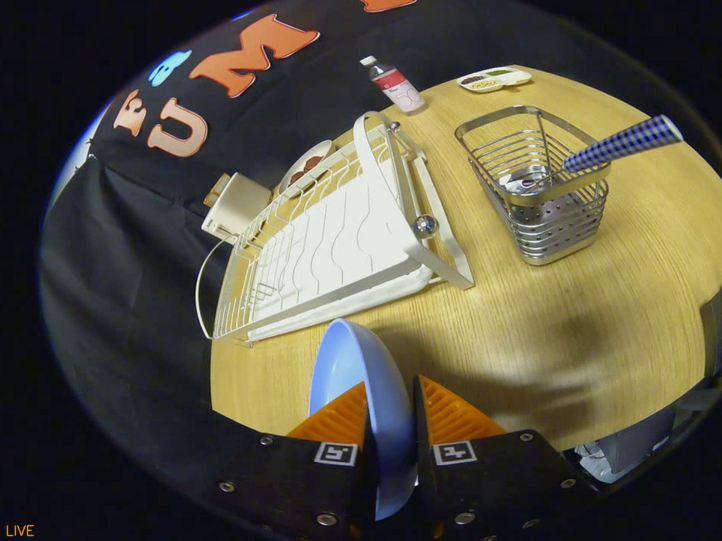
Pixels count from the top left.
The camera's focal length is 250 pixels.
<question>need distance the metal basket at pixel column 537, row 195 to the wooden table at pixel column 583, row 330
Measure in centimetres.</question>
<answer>11.4</answer>
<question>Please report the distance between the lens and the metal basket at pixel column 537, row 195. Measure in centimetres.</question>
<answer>8.8</answer>
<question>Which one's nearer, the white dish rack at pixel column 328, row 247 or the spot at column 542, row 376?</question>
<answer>spot at column 542, row 376</answer>
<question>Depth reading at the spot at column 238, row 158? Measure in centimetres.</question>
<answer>72.0</answer>
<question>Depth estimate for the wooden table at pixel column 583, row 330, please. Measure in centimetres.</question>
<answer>11.1</answer>
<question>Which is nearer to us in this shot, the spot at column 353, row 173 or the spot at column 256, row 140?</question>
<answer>spot at column 353, row 173</answer>
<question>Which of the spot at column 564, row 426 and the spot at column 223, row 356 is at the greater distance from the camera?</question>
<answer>spot at column 223, row 356</answer>
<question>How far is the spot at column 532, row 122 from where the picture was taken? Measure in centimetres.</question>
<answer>19.9</answer>
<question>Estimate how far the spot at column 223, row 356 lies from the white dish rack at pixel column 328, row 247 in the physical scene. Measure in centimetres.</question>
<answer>44.5</answer>
